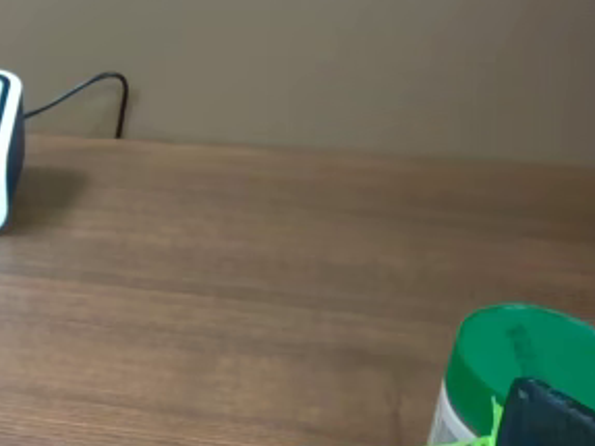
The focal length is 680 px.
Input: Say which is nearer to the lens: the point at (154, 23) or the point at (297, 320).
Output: The point at (297, 320)
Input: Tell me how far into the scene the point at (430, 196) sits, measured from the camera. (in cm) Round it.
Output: Roughly 58 cm
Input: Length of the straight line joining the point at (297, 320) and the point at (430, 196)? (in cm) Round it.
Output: Roughly 21 cm
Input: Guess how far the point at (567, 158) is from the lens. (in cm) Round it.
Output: Roughly 66 cm
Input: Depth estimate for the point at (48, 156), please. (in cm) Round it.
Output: Roughly 58 cm
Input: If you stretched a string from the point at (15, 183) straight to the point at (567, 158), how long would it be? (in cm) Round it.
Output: Roughly 49 cm
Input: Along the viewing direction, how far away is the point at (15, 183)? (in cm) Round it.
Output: Roughly 49 cm
